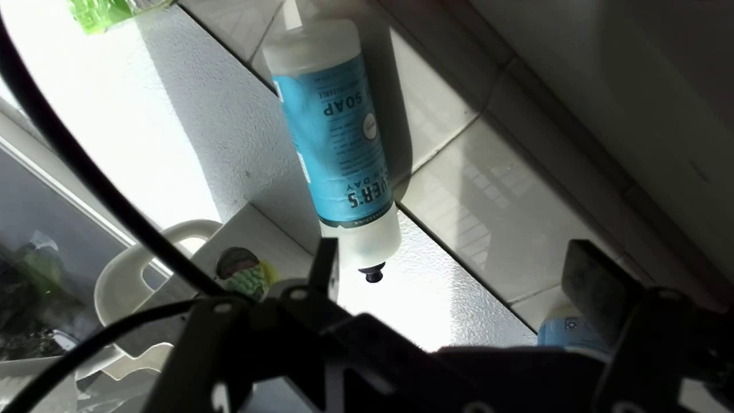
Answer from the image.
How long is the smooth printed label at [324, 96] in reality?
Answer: Around 11.2 cm.
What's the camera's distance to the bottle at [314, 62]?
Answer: Around 25.0 cm.
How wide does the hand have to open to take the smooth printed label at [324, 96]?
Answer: Around 5.8 cm.
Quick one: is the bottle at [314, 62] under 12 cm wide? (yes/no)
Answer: Yes.
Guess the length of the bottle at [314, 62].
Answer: Around 18.2 cm.
